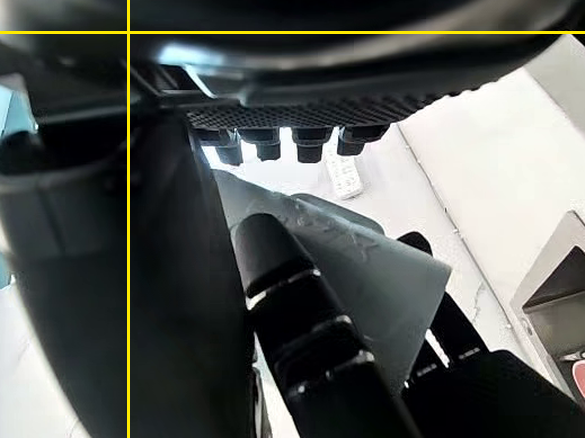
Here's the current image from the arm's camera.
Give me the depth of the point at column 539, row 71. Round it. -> roughly 26 cm
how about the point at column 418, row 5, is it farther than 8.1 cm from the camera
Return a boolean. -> false
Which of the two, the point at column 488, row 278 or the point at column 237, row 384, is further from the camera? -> the point at column 488, row 278
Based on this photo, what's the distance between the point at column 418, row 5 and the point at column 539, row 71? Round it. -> roughly 28 cm
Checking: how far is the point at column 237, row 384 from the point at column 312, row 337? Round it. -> roughly 2 cm
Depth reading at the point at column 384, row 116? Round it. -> roughly 8 cm
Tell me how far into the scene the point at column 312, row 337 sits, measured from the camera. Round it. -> roughly 8 cm
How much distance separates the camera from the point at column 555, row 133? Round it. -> roughly 26 cm
